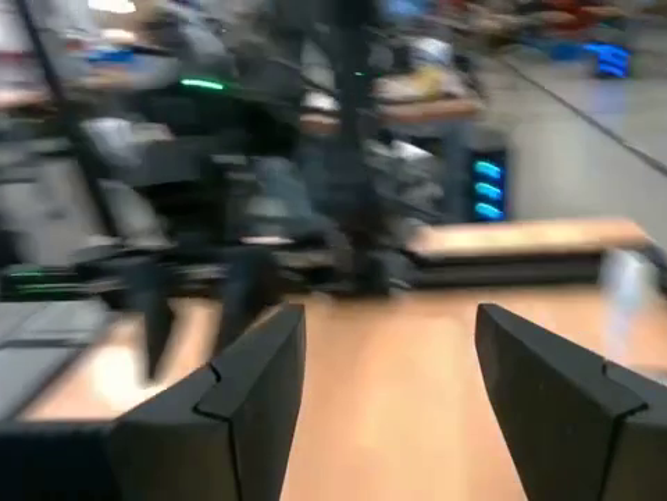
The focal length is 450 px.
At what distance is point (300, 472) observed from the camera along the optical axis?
383 mm

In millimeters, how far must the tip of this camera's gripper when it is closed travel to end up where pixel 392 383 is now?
371

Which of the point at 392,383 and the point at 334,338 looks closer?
the point at 392,383

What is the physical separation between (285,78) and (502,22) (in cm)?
592.7

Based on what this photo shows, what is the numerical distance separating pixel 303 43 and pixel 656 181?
3022 mm

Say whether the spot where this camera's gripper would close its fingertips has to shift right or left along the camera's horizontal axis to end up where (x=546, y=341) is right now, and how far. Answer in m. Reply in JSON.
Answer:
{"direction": "right", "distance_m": 0.024}

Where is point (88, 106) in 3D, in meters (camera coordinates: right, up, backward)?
(-0.318, 0.187, -0.594)

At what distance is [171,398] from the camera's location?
63 mm

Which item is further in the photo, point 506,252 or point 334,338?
point 506,252

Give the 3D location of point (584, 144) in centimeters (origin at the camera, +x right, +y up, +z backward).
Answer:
(200.3, 84.8, -347.6)

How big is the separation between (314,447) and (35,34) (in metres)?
0.57

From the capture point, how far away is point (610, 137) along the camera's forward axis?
3.51 meters

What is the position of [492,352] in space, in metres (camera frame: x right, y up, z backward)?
(0.034, -0.022, -0.094)

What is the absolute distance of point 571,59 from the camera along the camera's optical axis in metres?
5.17

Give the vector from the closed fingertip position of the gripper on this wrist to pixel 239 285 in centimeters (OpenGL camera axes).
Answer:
(-7.3, -0.4, -17.0)

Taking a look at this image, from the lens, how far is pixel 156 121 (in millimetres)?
301

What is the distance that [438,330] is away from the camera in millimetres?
519

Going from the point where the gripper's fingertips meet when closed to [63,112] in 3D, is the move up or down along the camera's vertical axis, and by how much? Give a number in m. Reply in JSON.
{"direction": "up", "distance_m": 0.195}

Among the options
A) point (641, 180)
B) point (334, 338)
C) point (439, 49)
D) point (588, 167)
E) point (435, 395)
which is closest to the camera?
point (435, 395)

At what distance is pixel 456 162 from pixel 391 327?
1417mm

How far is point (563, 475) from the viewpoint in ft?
0.23

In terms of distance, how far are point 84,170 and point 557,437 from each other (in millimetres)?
677

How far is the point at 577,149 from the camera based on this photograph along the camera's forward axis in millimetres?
3370

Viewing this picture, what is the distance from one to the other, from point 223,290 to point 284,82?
0.20 m

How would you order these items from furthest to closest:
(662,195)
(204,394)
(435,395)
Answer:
(662,195), (435,395), (204,394)

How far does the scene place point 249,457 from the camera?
6.6 centimetres

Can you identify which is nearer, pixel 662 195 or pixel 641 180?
pixel 662 195
